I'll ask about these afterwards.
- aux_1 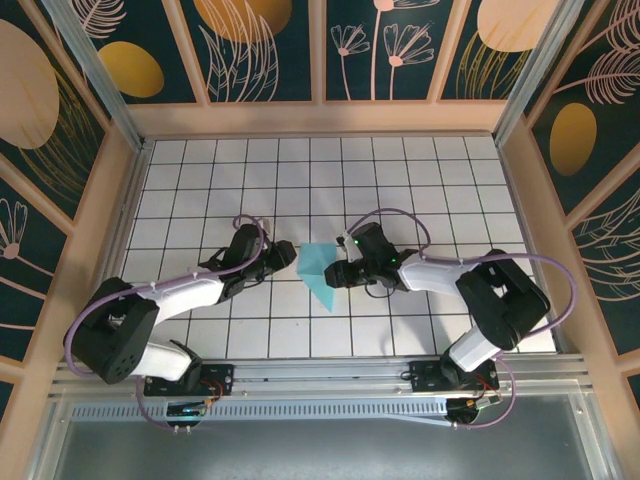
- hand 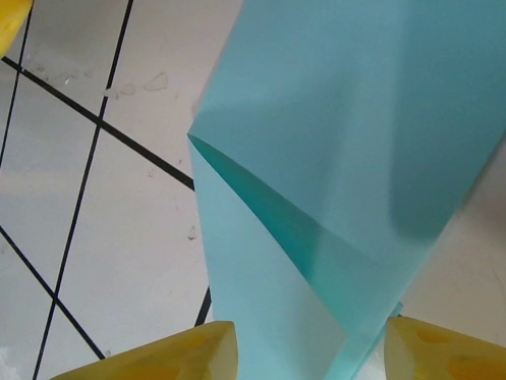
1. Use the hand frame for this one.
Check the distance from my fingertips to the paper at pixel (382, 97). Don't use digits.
Seven centimetres
